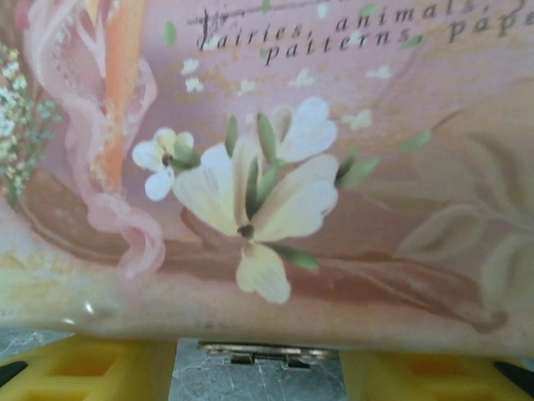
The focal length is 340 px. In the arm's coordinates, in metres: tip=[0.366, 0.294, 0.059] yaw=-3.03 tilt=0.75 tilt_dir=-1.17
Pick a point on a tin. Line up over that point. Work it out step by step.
Tin: pixel (279, 164)
Spot straight below the gripper: (257, 325)
Error right in the picture ≈ 0.015 m
Error up in the picture ≈ 0.029 m
Picture right, in the arm's axes = (cos(yaw), sin(yaw)) = (cos(-3.03), sin(-3.03)) = (-0.994, -0.111)
Picture up, in the arm's axes = (-sin(yaw), cos(yaw)) = (0.111, -0.994)
Move = error right * picture right + error up * picture up = 0.015 * (-0.994, -0.111) + 0.029 * (0.111, -0.994) = (-0.012, -0.030) m
Target = tip + move = (0.366, 0.294) + (-0.012, -0.030) = (0.354, 0.264) m
Length of the move = sqrt((-0.012)^2 + (-0.030)^2) = 0.032 m
Lined up before the move (within 0.02 m)? 0.032 >= 0.02, so no
